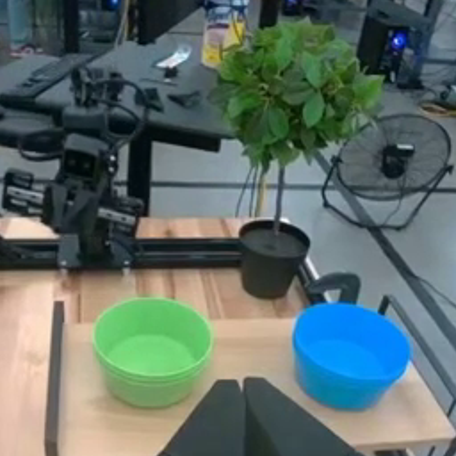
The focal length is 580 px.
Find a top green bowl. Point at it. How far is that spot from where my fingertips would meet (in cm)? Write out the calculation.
Where the fingertips would meet: at (243, 402), depth: about 10.9 cm
Top green bowl: at (150, 330), depth: about 63.1 cm
Ahead = object depth - fingertip depth = 63.1 - 10.9 = 52.2 cm
Right of the fingertips: about -5.1 cm
Down from the fingertips: about 1.0 cm
Straight-line distance = sqrt(ahead^2 + right^2 + down^2) = sqrt(52.2^2 + (-5.1)^2 + 1.0^2) = 52.5 cm
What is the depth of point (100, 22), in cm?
504.0
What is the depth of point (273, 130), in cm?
75.2
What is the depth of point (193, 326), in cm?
61.9
